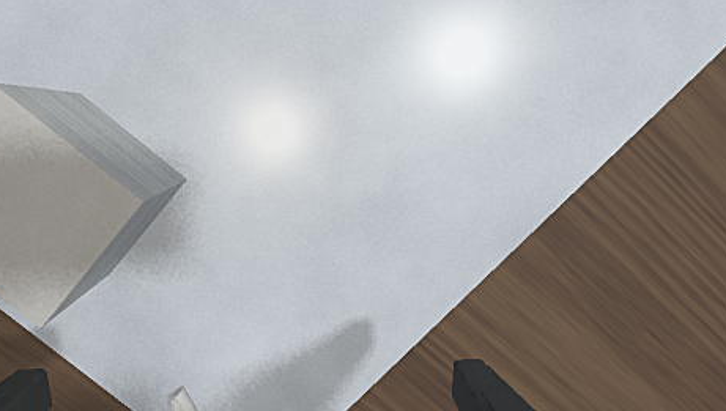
What's the range from the camera to the block at column 38, row 197, in inches?
4.1 inches
For my depth test, please say which of point column 218, row 356 and point column 5, row 122 is the farther object.
point column 218, row 356
What's the camera's distance to point column 403, row 181, in inches?
6.2 inches
